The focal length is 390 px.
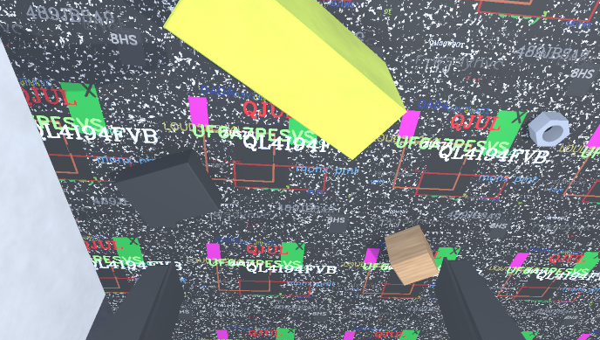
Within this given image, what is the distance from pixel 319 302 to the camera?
0.607 m

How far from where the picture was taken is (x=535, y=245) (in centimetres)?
52.6

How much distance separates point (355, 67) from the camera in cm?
26.6

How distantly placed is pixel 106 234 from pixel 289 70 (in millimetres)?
369

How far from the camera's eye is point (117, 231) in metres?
0.500

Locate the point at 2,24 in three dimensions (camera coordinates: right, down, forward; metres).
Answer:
(-0.252, -0.123, 0.337)

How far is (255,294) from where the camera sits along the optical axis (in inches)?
23.27

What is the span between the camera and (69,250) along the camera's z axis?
97.0 centimetres

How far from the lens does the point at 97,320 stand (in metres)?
2.089

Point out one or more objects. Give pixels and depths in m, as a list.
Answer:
- nut (553, 133): 0.400 m
- box (169, 189): 0.422 m
- cube (411, 255): 0.470 m
- block (287, 49): 0.255 m

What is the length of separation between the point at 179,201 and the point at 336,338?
0.406 meters

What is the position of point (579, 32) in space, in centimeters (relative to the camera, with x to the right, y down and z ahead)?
(25.5, -12.5, 34.0)

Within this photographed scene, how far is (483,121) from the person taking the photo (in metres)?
0.399

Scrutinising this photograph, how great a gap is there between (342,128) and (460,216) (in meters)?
0.276
